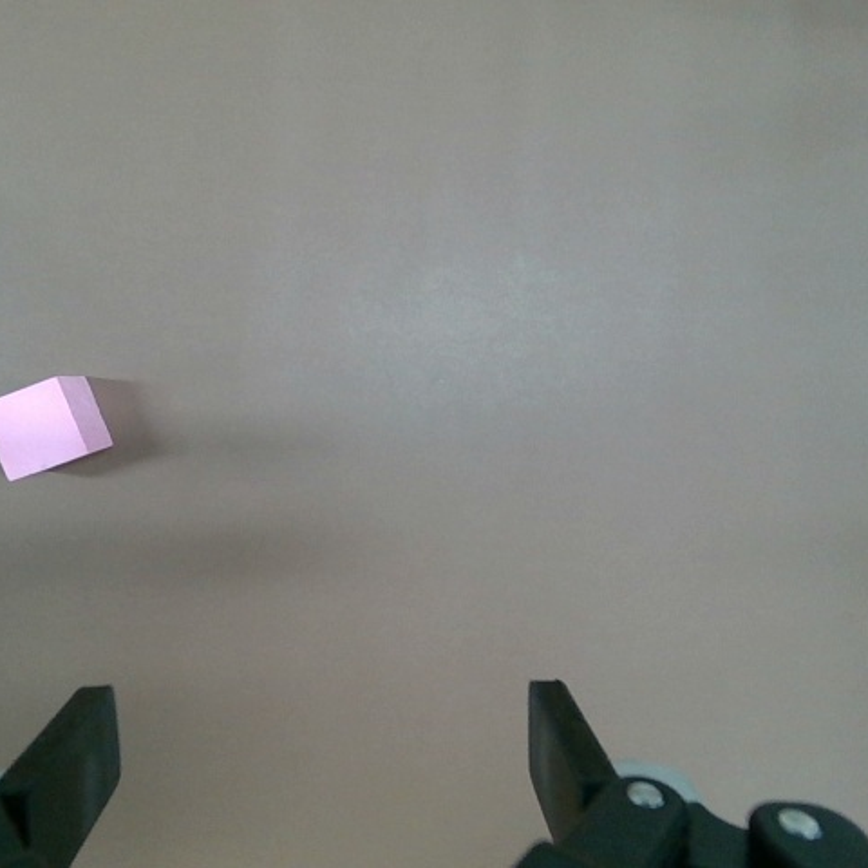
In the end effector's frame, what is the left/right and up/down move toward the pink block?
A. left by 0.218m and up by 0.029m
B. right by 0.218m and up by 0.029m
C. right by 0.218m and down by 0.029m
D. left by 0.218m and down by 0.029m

A.

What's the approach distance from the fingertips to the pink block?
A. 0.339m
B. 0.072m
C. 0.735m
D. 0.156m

A.

